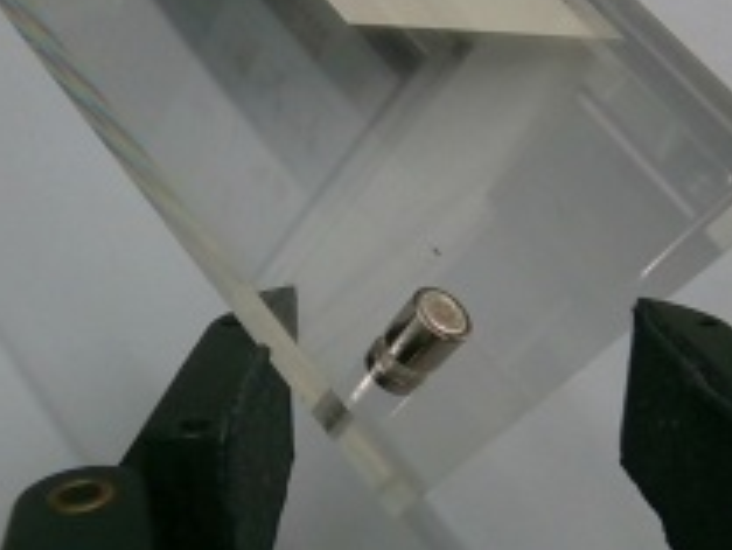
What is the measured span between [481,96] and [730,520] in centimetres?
16.1

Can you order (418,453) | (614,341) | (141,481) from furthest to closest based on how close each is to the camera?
1. (614,341)
2. (418,453)
3. (141,481)

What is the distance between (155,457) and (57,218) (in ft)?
0.284

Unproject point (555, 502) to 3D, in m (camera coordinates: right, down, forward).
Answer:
(0.036, 0.044, 0.143)

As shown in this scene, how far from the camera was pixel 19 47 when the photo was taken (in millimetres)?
166

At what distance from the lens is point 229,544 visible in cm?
7.1

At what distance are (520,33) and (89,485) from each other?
0.700 ft

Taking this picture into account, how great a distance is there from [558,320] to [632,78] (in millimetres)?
119

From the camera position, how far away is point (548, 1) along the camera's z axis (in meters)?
0.263

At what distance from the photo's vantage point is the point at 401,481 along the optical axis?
13.2cm

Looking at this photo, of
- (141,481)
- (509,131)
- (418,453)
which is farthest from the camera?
(509,131)

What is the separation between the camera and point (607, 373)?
170mm

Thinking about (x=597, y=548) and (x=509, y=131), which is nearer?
(x=597, y=548)

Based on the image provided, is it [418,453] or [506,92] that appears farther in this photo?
[506,92]

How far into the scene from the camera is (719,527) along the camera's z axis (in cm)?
7.5

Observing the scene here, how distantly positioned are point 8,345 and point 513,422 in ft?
0.308

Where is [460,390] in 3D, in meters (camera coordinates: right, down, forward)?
(0.019, 0.023, 0.151)

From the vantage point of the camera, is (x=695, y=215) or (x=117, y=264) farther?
(x=695, y=215)

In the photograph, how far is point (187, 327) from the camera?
141 mm

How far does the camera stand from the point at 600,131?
22.7cm

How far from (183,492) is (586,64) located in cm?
21.6

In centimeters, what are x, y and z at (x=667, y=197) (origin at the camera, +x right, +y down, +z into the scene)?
(8.7, -2.2, 21.8)

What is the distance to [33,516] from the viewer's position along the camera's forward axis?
62 mm
